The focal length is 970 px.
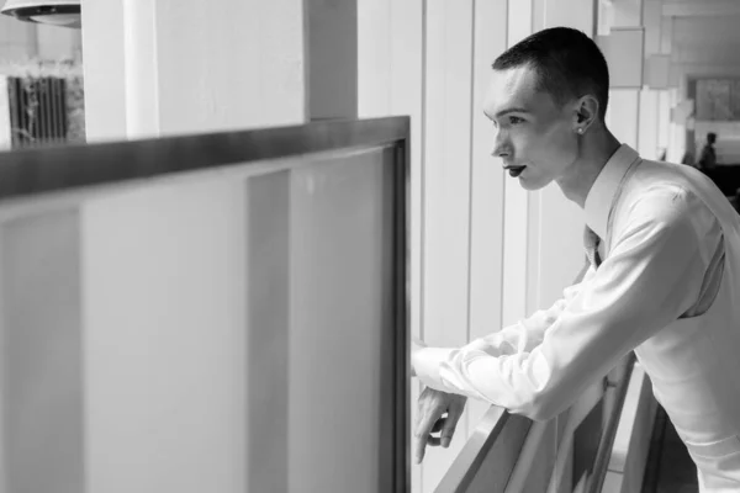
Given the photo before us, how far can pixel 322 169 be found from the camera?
0.76 metres

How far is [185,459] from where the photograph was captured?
1.82ft

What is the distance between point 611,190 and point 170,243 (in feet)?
4.47

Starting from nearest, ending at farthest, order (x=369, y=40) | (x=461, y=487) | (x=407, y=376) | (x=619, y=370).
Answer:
(x=407, y=376)
(x=461, y=487)
(x=369, y=40)
(x=619, y=370)

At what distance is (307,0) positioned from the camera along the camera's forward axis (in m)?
1.12

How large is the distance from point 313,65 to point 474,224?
2.17m

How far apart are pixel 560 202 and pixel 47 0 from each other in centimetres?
200

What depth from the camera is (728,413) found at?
5.73ft

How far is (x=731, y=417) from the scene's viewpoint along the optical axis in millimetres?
1748

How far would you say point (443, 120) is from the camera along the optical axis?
3.10m

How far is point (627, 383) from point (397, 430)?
3.20 metres

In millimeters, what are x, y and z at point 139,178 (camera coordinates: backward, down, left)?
(-471, -33, 112)

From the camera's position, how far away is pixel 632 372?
451 centimetres

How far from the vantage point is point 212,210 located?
0.57 m

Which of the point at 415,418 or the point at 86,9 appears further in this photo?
the point at 415,418

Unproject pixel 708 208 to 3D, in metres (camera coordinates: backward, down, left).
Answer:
(-1.61, -0.06, -0.56)

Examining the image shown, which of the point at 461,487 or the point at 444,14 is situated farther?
the point at 444,14

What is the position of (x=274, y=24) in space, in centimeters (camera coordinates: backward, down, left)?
(-110, -25, 11)

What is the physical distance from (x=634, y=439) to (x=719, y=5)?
21.6 ft

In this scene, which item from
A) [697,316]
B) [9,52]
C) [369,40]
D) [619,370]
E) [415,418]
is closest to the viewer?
[697,316]

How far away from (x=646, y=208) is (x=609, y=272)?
0.13 meters

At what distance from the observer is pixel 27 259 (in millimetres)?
412

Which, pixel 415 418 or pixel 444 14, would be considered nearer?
pixel 415 418
